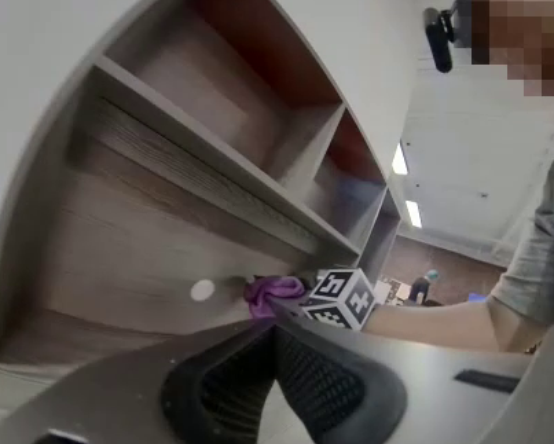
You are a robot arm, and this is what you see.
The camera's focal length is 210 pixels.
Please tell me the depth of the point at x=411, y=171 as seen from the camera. around 299.3cm
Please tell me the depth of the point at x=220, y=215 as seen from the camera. around 37.4cm
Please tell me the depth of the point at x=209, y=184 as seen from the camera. around 33.5cm
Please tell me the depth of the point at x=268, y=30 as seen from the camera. around 24.6cm
